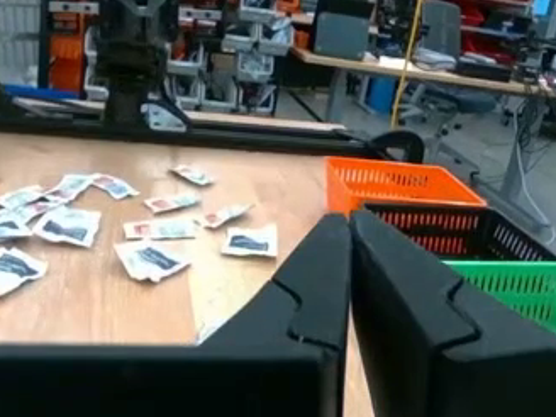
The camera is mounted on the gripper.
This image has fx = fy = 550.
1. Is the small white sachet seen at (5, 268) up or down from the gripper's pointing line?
It's down in the gripper's frame.
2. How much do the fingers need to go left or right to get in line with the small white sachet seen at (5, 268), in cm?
It comes to 22.5cm to the left.
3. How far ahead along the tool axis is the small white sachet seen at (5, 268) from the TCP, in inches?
The small white sachet seen at (5, 268): 10.0in.
